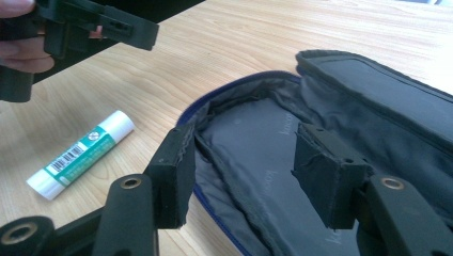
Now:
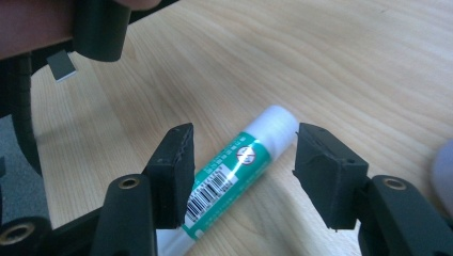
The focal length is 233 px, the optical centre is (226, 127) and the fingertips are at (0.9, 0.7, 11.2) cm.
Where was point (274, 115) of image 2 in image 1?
[116, 116]
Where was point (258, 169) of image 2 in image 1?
[101, 142]
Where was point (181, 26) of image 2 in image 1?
[83, 75]
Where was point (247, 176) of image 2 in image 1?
[94, 146]
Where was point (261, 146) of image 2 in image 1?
[103, 131]
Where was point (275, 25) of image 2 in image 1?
[145, 68]
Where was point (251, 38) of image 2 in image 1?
[128, 78]
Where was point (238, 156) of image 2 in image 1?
[89, 137]
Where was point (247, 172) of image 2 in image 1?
[94, 144]
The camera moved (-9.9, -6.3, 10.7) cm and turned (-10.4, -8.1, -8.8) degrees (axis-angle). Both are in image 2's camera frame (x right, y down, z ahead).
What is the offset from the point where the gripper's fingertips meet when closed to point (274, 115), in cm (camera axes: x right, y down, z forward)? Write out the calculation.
In image 1: (116, 116)
Lens distortion: small
Without the rotation = (116, 116) rotated by (10.4, 8.1, 8.8) degrees = (157, 61)
Disparity in x = 157 - 274 = -117 px
Pixels from centre = 157 - 226 = -69 px
Depth = (focal length * move right - pixels from centre * move ahead) / disparity = (233 * (-9.9) - (-69) * 10.7) / (-117) = (-2306.7 - (-738.3)) / (-117) = -1568.4 / (-117) = 13.4 cm
Right of the camera = (x - centre x) * depth / focal length = (274 - 226) * 13.4 / 233 = 2.8 cm
Down from the camera = (y - centre y) * depth / focal length = (115 - 127) * 13.4 / 233 = -0.7 cm
From the fingertips = (right, down, depth) - fingertips = (2.8, -0.7, 13.4) - (0.9, 0.7, 11.2) = (1.9, -1.4, 2.2) cm
If I closed now, would that point be between the fingertips? no
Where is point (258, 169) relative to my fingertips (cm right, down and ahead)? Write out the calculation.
In image 1: (101, 142)
Lens distortion: small
Without the rotation = (101, 142) rotated by (10.4, 8.1, 8.8) degrees = (142, 84)
Disparity in x = 142 - 258 = -116 px
Pixels from centre = 142 - 226 = -84 px
Depth = (focal length * move right - pixels from centre * move ahead) / disparity = (233 * (-9.9) - (-84) * 10.7) / (-116) = (-2306.7 - (-898.8)) / (-116) = -1407.9 / (-116) = 12.1 cm
Right of the camera = (x - centre x) * depth / focal length = (258 - 226) * 12.1 / 233 = 1.7 cm
Down from the camera = (y - centre y) * depth / focal length = (169 - 127) * 12.1 / 233 = 2.2 cm
From the fingertips = (right, down, depth) - fingertips = (1.7, 2.2, 12.1) - (0.9, 0.7, 11.2) = (0.8, 1.5, 0.9) cm
If I closed now, would that point be between the fingertips? maybe
